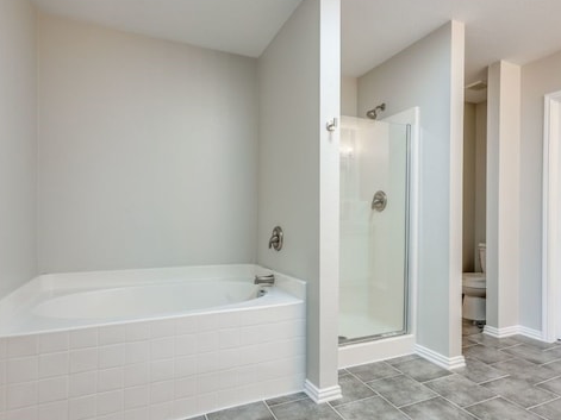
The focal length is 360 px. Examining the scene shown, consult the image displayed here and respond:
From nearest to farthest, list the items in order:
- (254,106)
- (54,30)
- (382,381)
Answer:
(382,381) → (54,30) → (254,106)

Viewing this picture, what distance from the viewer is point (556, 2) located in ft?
6.79

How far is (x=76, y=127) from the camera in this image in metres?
2.64

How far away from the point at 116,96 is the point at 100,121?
22 centimetres

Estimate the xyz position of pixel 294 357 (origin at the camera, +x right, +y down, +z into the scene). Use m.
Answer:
(0.09, 0.86, 2.08)

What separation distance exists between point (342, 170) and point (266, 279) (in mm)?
985

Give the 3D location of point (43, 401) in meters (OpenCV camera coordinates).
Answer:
(-1.01, 0.83, 1.64)

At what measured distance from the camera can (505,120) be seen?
2.92 m

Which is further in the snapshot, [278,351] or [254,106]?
[254,106]

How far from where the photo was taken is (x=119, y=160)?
2.74 m

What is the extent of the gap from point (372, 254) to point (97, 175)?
2.11 metres

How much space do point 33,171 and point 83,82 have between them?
0.70 metres

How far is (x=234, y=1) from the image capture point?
89.8 inches

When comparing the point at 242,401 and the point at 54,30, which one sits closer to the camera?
the point at 242,401

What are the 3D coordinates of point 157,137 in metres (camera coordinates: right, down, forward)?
(-0.91, -0.55, 2.84)

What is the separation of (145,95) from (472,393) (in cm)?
296

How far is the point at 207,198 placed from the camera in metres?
2.98

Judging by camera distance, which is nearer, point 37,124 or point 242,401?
point 242,401

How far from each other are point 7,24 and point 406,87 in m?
2.50

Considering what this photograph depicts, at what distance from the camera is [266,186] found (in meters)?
2.89

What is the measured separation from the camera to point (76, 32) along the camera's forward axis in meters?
2.65

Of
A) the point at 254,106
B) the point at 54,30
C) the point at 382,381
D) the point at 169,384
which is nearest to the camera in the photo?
the point at 169,384

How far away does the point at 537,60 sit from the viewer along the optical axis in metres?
2.83
